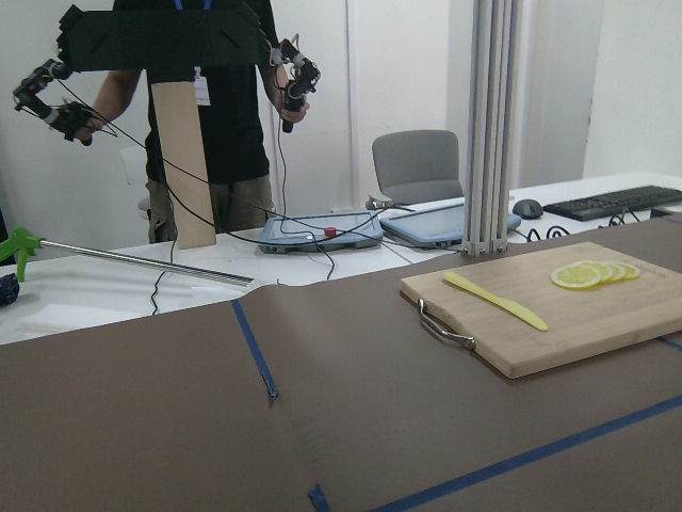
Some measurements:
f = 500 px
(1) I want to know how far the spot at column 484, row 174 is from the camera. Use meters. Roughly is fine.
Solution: Looks like 0.72 m.
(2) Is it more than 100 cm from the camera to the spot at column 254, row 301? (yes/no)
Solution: no
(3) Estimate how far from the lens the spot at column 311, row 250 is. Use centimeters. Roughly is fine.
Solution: Close to 115 cm.
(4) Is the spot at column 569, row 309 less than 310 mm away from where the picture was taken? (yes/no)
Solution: no
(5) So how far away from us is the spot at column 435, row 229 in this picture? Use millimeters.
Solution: Looks like 1175 mm.
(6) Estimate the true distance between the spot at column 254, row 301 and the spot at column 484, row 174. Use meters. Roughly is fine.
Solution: That's roughly 0.38 m.
